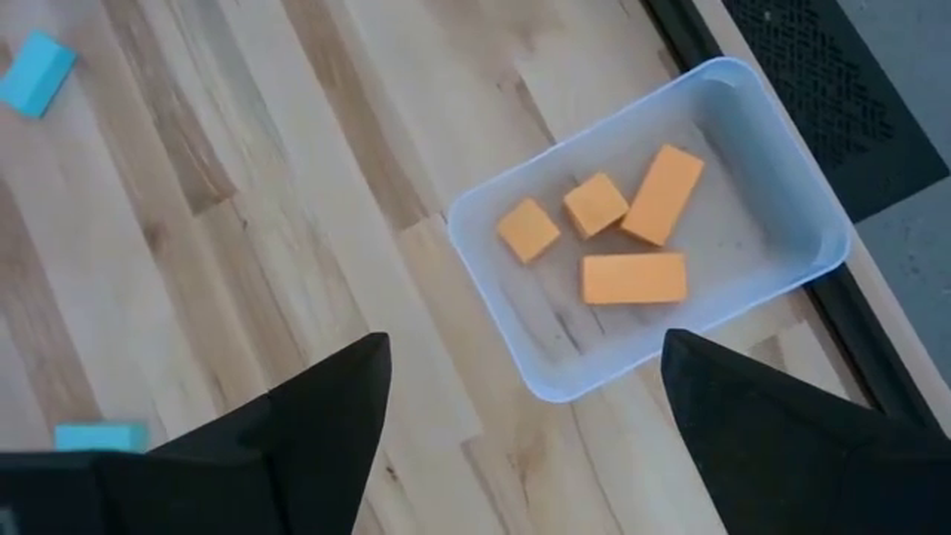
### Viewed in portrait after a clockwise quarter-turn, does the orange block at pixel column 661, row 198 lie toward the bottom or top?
Bottom.

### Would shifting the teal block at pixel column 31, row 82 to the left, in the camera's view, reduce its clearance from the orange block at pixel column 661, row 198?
No.

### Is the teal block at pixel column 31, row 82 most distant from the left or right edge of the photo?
Right.

